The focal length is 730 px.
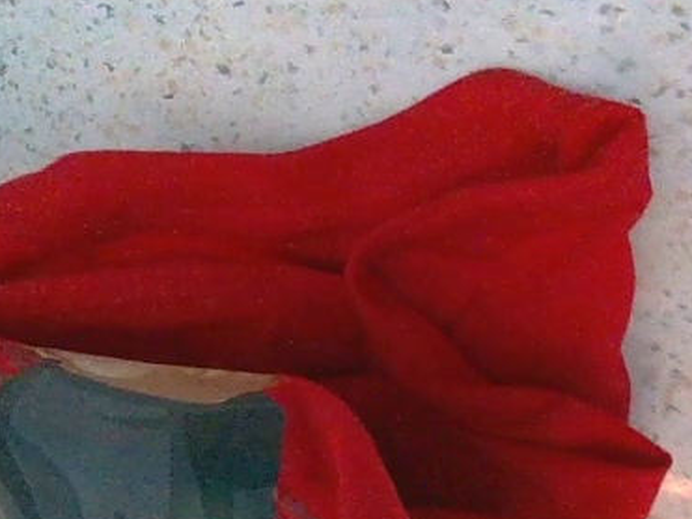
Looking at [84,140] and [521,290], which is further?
[84,140]

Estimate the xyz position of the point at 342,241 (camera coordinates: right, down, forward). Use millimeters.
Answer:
(-1, -4, 189)

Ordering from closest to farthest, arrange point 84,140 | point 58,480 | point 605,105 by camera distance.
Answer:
point 58,480 → point 605,105 → point 84,140

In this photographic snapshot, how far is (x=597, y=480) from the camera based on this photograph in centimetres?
16.8

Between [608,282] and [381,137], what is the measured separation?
0.07 meters

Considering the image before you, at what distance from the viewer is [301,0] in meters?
0.20

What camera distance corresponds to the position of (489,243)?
6.82 inches

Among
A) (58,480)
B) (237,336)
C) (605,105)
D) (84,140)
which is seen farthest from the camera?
(84,140)

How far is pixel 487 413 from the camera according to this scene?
173mm

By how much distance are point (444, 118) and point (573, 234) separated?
42mm

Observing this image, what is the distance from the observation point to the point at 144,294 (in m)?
0.18

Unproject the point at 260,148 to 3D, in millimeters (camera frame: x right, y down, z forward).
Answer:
(-24, -31, 210)

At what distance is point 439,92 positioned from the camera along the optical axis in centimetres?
18.5

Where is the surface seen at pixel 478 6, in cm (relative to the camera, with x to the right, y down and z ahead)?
(3.2, -6.0, 18.0)

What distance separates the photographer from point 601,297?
17.0cm

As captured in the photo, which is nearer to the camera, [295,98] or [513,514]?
[513,514]

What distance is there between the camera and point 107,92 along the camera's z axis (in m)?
0.23

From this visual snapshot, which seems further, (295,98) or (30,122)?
(30,122)

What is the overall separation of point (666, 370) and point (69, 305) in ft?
0.49

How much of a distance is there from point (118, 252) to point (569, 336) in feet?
0.38

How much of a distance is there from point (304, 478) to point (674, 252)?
119 mm

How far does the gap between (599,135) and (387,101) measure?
0.06 m

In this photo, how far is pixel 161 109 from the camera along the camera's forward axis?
21.9 centimetres
